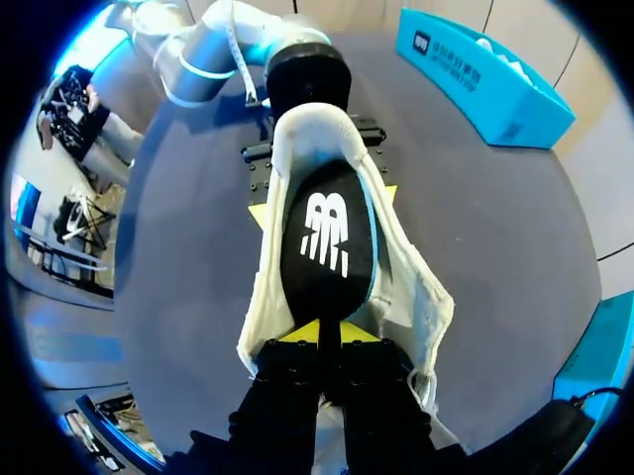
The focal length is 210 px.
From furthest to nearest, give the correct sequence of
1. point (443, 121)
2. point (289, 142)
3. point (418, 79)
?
point (418, 79), point (443, 121), point (289, 142)

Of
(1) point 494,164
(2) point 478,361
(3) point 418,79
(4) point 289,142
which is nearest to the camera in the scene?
(4) point 289,142

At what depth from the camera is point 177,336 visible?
171mm

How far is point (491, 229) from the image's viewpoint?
19.8 cm

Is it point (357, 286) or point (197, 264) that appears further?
point (197, 264)

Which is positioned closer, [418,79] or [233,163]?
[233,163]

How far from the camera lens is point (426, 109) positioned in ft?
0.852

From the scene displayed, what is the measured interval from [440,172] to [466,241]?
91mm

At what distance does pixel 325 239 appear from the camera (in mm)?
112

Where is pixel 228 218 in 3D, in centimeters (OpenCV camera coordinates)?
(-11.4, -2.8, 21.1)

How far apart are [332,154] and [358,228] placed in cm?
4.2

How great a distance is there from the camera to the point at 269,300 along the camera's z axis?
9.8 cm

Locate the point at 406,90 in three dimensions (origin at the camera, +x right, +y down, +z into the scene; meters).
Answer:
(0.133, -0.270, 0.276)

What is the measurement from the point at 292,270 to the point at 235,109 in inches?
12.75

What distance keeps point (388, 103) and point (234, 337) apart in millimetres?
372

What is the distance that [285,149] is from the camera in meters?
0.099

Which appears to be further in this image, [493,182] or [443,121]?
[443,121]

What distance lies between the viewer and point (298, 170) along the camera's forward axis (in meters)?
0.111

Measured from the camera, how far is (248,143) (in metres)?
0.243

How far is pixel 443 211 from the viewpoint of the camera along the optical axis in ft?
0.675

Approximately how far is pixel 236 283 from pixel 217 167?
0.158 m

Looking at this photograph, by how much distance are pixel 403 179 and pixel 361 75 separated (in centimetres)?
25.3

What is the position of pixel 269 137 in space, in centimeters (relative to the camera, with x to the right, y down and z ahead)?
(-8.2, -14.3, 24.5)
